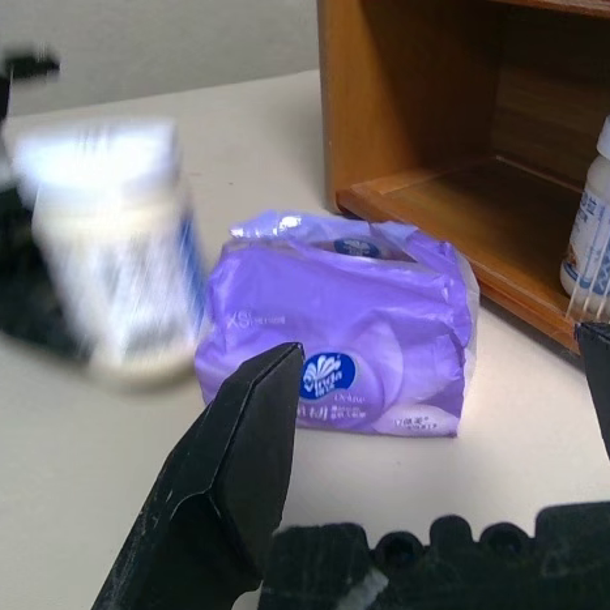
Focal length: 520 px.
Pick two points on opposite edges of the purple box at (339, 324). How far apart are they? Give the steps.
Physical size ≈ 9.3 cm
Opposite edges: (326, 429), (353, 220)
Size in pixels = √((353 - 326)² + (429 - 220)²) = 211 px
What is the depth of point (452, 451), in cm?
21.4
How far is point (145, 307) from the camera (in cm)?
20.0
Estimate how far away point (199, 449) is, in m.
0.07
